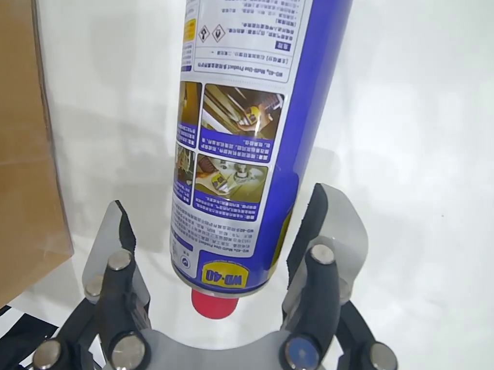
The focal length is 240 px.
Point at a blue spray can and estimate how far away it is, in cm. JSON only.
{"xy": [240, 88], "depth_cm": 8.4}
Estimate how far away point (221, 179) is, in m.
0.097
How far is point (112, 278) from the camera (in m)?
0.075
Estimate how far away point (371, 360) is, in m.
0.064
